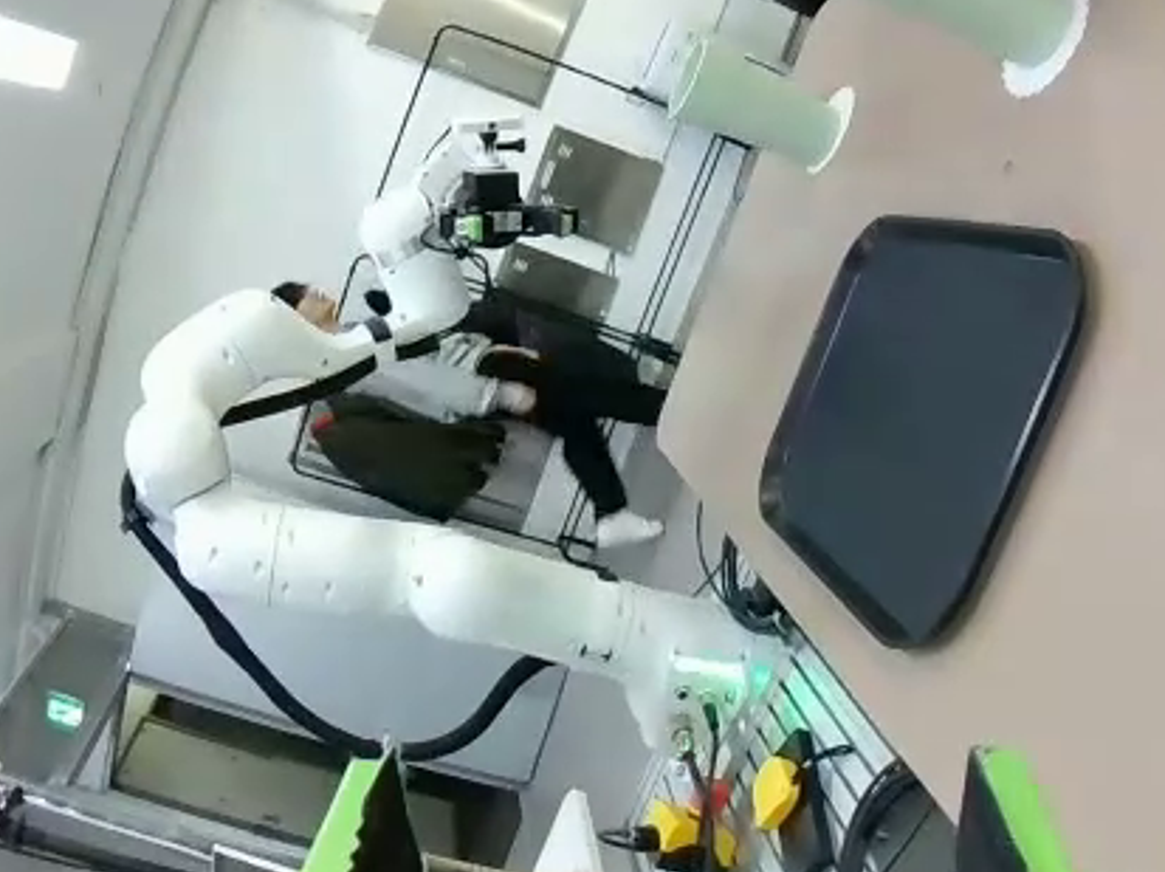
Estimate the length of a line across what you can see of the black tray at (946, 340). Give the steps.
Actual size ≈ 26.5 cm
Edge pixels: (844, 600), (991, 227)
Size in pixels = √((991 − 844)² + (600 − 227)²) = 401 px
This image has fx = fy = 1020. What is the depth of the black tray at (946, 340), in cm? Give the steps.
Depth = focal length × actual size / size in pixels = 1020 × 26.5 / 401 = 67.4 cm
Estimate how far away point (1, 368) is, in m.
3.19
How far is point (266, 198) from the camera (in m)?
4.14
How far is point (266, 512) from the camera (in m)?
0.99
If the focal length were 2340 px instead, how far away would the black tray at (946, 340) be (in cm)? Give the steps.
Depth = focal length × actual size / size in pixels = 2340 × 26.5 / 401 = 154.6 cm
